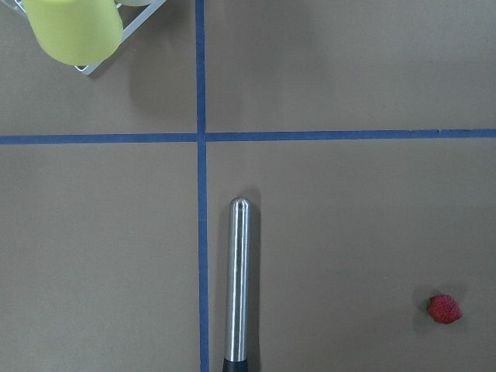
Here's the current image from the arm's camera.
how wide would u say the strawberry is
0.028 m.
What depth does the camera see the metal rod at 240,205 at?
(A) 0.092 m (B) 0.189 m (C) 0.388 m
C
